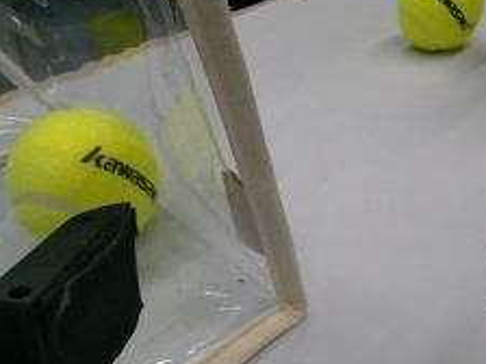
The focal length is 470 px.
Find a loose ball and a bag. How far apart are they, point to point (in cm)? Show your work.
Loose ball: at (441, 5), depth ≈ 34.9 cm
Bag: at (244, 152), depth ≈ 14.6 cm
Offset in the image plane ≈ 19.3 cm
Depth offset = 34.9 − 14.6 = 20.3 cm
Distance = √(offset in the image plane² + depth offset²) = √(19.3² + 20.3²) = 28.0 cm
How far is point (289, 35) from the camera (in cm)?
46.7
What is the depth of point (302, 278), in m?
0.203
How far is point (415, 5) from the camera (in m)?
0.359
